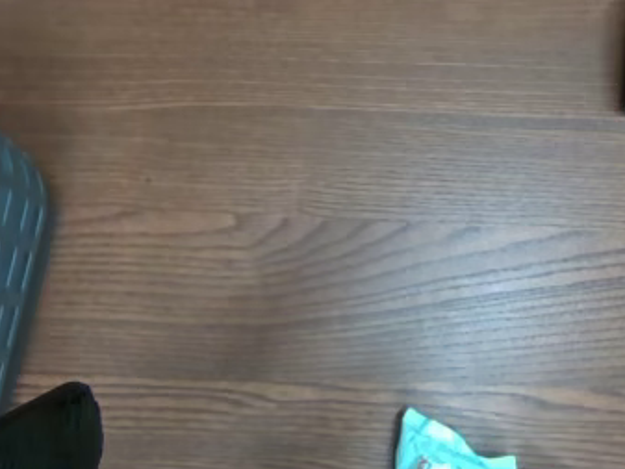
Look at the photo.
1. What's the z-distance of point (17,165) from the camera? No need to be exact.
Point (17,165) sits about 41 cm away.
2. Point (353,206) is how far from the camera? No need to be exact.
I'd estimate 47 cm.
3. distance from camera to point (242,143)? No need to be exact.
49 cm, roughly.
